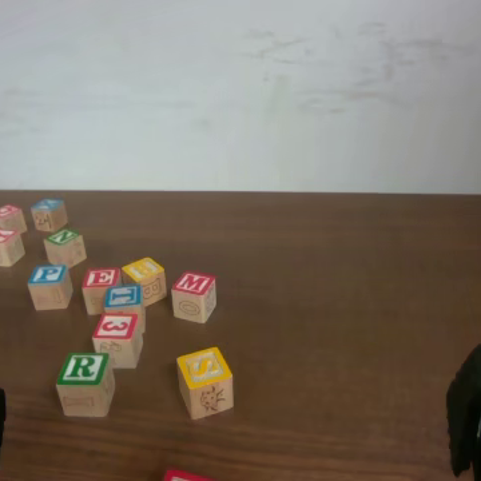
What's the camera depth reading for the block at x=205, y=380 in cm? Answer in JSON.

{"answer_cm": 28.4}

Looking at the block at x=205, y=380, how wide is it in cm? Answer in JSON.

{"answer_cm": 3.4}

